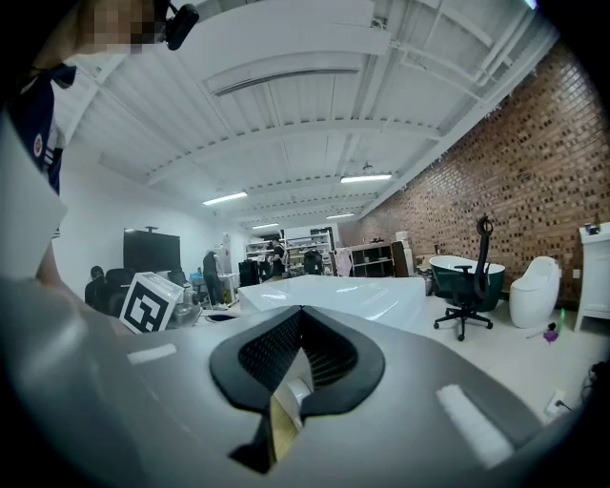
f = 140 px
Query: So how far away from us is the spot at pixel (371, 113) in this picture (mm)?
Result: 1649 mm, roughly.
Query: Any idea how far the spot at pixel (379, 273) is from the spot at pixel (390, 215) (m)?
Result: Around 2.296 m, point to point.
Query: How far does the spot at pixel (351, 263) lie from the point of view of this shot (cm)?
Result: Close to 225.8 cm.
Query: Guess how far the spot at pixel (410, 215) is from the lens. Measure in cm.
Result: Roughly 316.2 cm.
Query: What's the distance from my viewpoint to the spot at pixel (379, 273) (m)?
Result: It's about 2.663 m away.
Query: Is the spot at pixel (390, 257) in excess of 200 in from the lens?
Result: No.
